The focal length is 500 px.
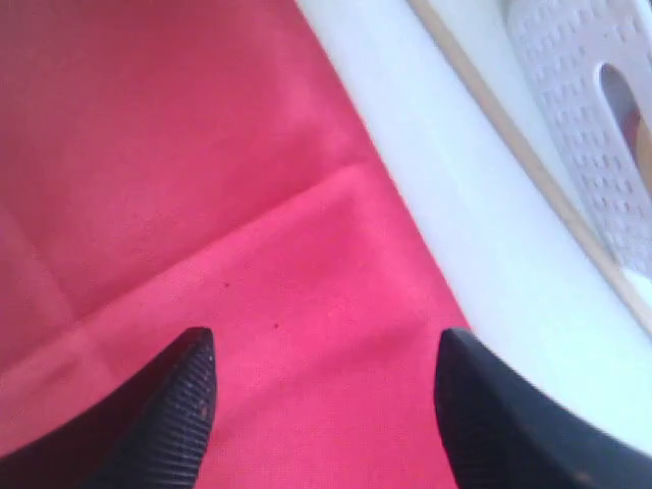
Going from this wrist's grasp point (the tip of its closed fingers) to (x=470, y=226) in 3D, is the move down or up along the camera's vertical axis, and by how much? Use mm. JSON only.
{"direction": "up", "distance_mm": 33}

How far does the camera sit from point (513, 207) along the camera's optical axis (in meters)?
0.203

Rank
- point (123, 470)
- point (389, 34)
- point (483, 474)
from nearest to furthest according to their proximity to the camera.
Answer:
point (123, 470)
point (483, 474)
point (389, 34)

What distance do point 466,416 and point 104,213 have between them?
0.159 m

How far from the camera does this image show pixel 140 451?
74mm

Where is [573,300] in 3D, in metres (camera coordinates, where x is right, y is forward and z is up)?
(0.102, 0.208, -0.031)

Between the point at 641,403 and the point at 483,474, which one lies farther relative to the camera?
the point at 641,403

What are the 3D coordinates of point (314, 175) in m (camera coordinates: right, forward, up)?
(-0.004, 0.198, 0.019)

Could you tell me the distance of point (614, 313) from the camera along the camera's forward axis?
0.209 meters

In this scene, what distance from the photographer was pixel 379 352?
0.206m

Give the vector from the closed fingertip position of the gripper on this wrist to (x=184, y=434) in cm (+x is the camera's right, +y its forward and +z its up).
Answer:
(-2.8, -2.4, -0.6)

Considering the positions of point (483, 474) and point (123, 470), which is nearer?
point (123, 470)

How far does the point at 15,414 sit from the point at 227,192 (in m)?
0.127

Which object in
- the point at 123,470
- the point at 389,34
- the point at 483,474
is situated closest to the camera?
the point at 123,470

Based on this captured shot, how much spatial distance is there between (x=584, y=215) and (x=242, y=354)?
148 mm

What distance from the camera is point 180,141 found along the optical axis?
0.648 ft

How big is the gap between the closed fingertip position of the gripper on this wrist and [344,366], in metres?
0.090

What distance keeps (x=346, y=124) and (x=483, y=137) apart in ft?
0.179

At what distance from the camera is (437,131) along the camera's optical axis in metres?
0.200

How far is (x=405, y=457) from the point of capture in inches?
8.28

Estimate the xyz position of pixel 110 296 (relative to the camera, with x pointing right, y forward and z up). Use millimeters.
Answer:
(-86, 204, -29)

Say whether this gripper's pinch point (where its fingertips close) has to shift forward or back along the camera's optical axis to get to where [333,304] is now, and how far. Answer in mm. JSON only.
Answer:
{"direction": "forward", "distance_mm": 83}

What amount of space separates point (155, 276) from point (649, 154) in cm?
17.4

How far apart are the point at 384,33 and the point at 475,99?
0.044 metres

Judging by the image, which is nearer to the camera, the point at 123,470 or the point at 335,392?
the point at 123,470

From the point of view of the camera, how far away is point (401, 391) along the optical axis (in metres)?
0.207

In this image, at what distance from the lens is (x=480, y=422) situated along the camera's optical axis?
0.301 feet
